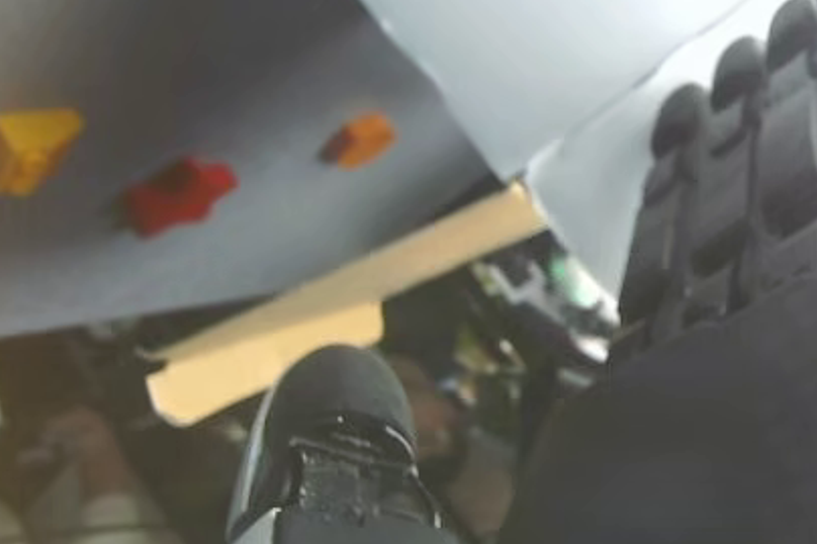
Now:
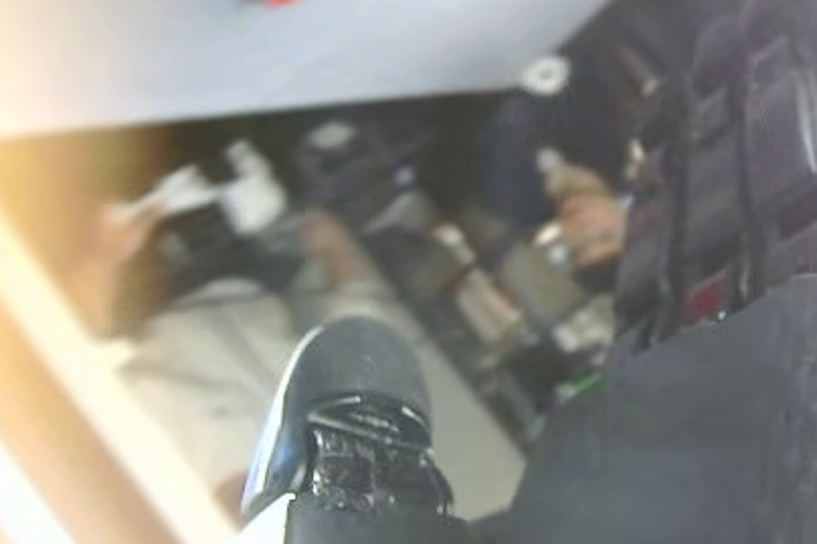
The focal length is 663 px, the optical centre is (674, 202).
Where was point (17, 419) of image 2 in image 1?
out of view
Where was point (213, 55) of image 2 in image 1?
[64, 280]
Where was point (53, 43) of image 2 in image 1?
out of view
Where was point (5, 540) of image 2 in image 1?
out of view
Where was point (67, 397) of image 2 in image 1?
out of view
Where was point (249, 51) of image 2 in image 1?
[99, 275]
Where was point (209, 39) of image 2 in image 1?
[66, 267]
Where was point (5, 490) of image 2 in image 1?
out of view
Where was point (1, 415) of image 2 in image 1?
out of view
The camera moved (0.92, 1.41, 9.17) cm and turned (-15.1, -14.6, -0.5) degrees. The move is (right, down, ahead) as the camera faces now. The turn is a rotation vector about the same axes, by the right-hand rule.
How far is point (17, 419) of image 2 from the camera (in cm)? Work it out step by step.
Match in image 1: out of view, so can't triangulate
Depth ≈ 43.9 cm
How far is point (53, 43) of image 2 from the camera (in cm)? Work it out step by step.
Match in image 1: out of view, so can't triangulate
Depth ≈ 30.0 cm
